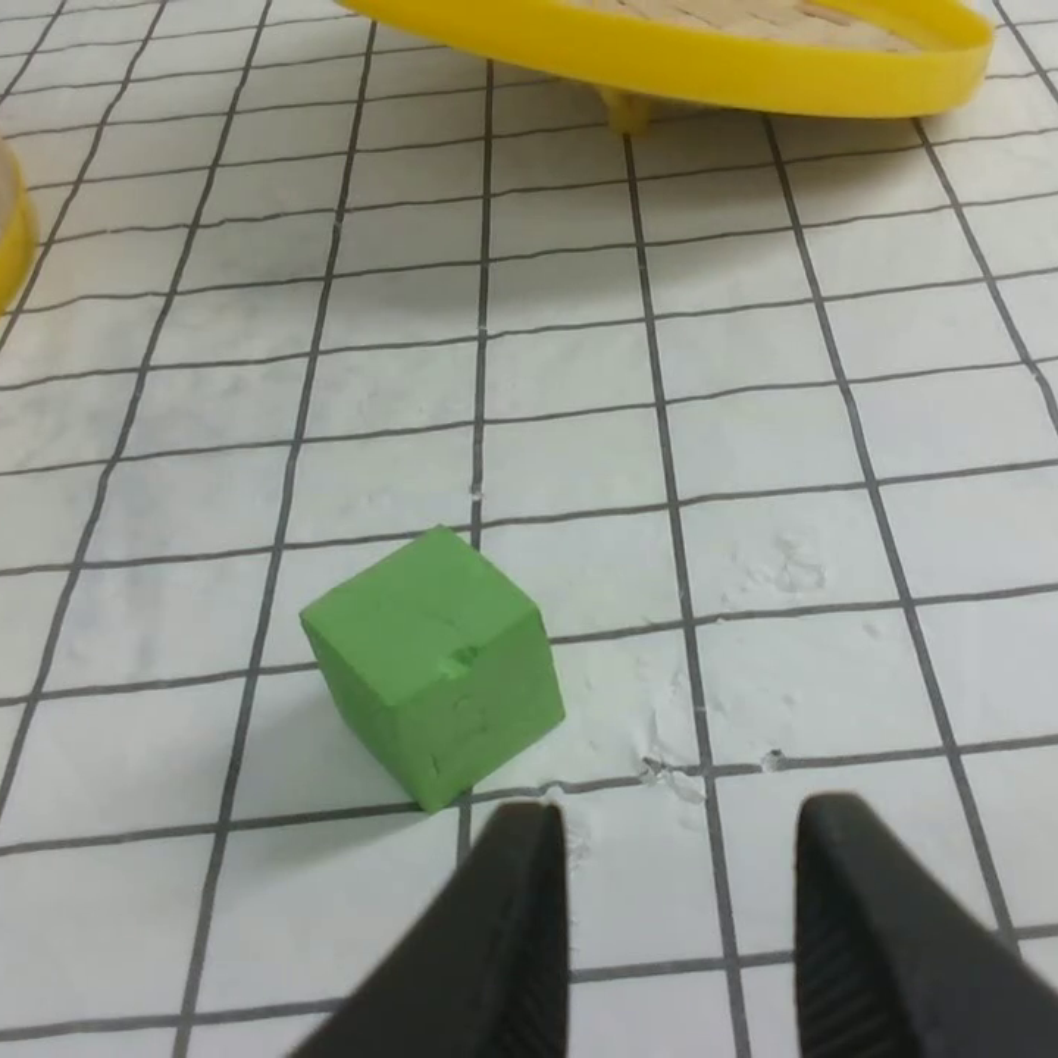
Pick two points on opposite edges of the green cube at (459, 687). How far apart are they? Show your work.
True size ≈ 4.5 cm
Edge pixels: (371, 567), (511, 758)
Size in the image = √((511 − 371)² + (758 − 567)²) = 237 px
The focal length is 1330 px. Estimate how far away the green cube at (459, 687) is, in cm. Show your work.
Depth = focal length × true size / size in the image = 1330 × 4.5 / 237 = 25.3 cm
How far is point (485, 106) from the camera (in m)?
0.469
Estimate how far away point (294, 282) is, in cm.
39.7
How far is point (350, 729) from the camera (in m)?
0.268
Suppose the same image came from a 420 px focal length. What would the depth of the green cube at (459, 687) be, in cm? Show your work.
Depth = focal length × true size / size in the image = 420 × 4.5 / 237 = 8.0 cm
